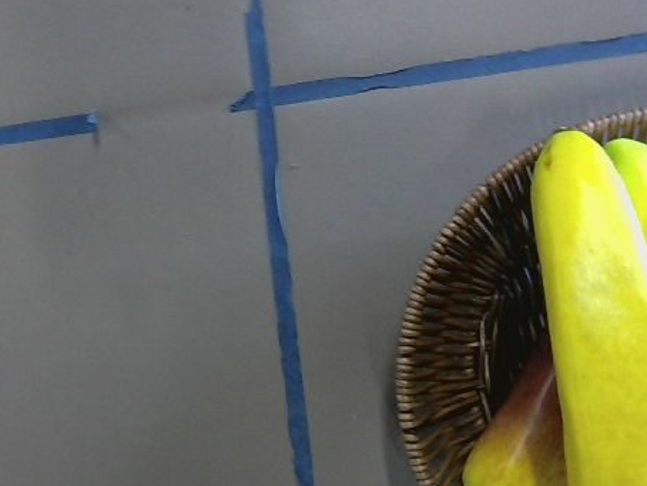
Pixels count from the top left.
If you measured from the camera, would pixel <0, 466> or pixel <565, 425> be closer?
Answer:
Pixel <565, 425>
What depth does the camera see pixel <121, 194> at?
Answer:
About 0.341 m
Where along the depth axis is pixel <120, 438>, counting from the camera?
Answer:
About 0.333 m
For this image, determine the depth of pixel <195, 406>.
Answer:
About 0.333 m
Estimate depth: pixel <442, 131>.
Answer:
About 0.342 m
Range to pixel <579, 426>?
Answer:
About 0.232 m
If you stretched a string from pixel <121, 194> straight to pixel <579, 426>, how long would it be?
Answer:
About 0.240 m
